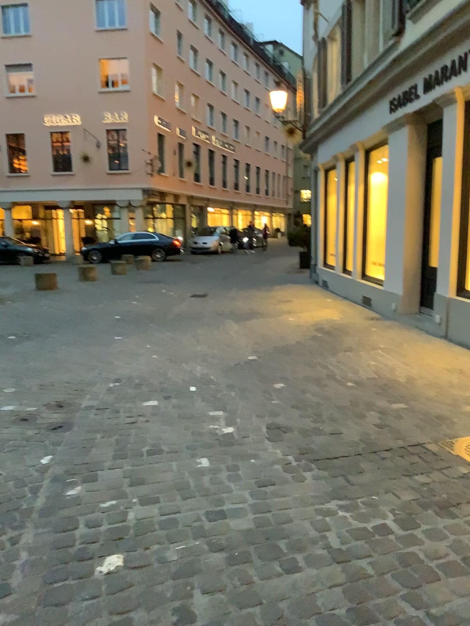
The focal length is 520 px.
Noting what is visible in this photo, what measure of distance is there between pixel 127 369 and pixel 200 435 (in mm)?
1792

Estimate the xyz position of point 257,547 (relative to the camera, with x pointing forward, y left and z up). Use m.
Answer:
(2.12, -0.09, -0.99)

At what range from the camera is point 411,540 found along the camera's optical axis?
2119mm

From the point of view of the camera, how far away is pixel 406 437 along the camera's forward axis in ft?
10.3

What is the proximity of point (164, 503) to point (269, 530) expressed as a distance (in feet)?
1.79

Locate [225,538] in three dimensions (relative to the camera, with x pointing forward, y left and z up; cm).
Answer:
(219, 4, -98)

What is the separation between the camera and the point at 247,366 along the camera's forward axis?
4926 millimetres

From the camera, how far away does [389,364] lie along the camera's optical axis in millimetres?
4746

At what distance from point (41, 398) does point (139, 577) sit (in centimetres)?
245

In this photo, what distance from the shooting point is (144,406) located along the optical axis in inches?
154

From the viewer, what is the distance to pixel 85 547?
2154mm

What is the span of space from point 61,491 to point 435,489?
1.86m

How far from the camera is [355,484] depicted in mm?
2607

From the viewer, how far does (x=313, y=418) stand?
11.6ft

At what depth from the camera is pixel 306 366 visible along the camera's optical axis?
4.81 m

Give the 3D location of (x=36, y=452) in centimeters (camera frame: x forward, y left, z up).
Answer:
(311, 118, -88)

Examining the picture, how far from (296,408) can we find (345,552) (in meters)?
1.71
